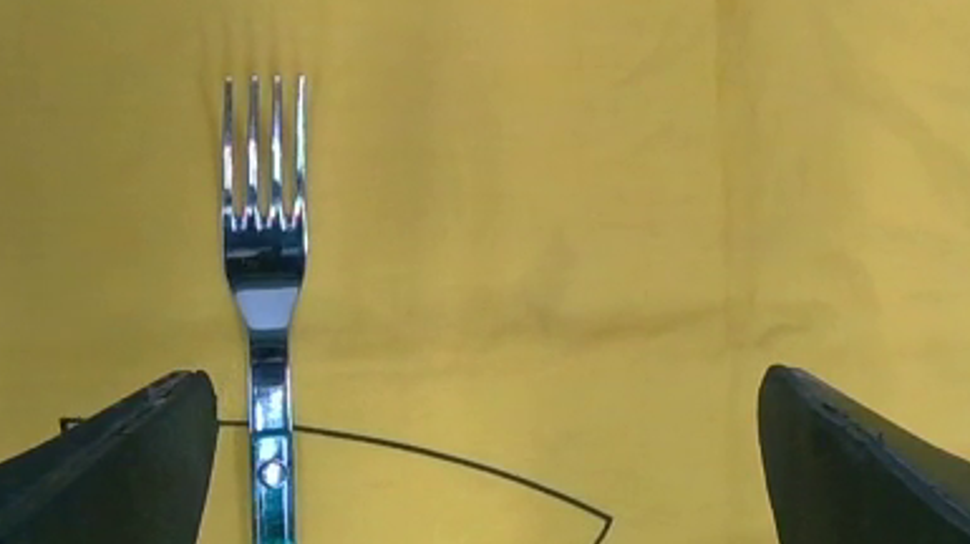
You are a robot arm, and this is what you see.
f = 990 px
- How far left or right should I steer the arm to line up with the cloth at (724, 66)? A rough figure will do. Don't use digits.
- Right by eight centimetres
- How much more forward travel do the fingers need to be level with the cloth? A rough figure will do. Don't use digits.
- Seventeen centimetres
